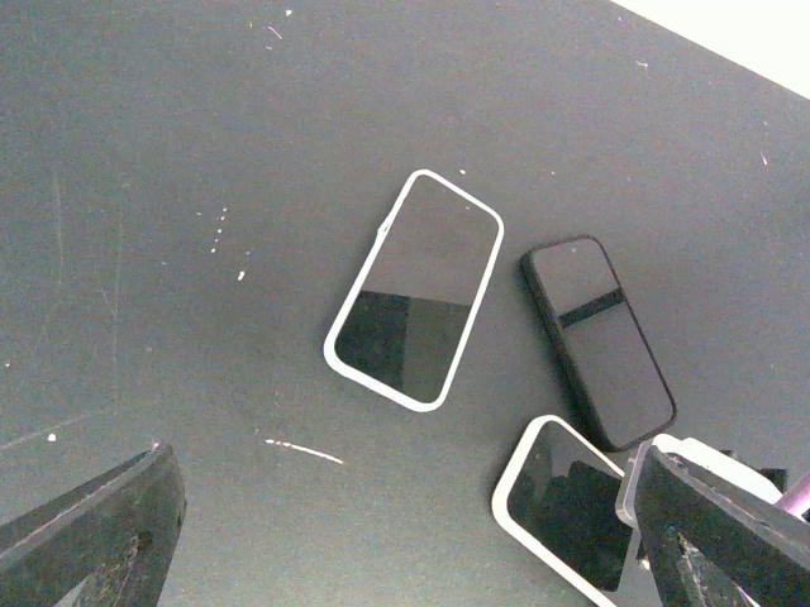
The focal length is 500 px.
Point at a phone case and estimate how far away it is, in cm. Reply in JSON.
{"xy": [380, 387], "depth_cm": 27.6}
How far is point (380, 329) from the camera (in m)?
0.29
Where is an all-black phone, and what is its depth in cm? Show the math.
Pixel: (598, 339)
Edges: (550, 244), (641, 440)
Size in the image = √((641 − 550)² + (440 − 244)²) = 216 px
Real size ≈ 15.0 cm
Distance = focal length × real size ÷ size in the image = 500 × 15.0 ÷ 216 = 34.7 cm
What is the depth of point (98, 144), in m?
0.27
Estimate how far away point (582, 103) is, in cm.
44.5
